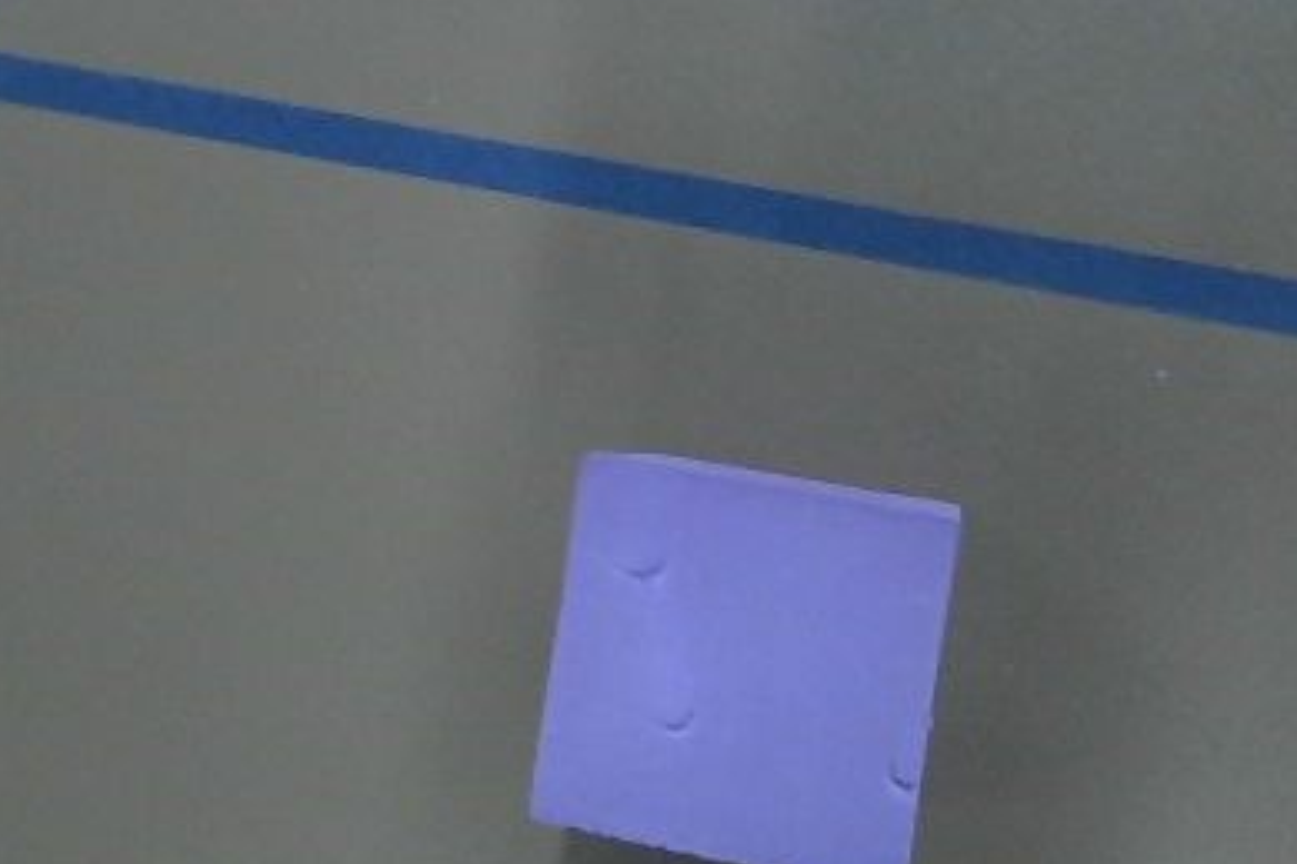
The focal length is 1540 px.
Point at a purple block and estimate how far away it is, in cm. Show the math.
Pixel: (745, 662)
Edge pixels: (715, 859), (773, 476)
Size in the image = sqrt((773 - 715)**2 + (859 - 476)**2) = 387 px
Real size ~ 6.1 cm
Depth = focal length * real size / size in the image = 1540 * 6.1 / 387 = 24.3 cm
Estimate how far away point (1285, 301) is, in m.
0.284
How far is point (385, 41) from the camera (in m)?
0.318
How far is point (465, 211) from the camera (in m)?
0.314
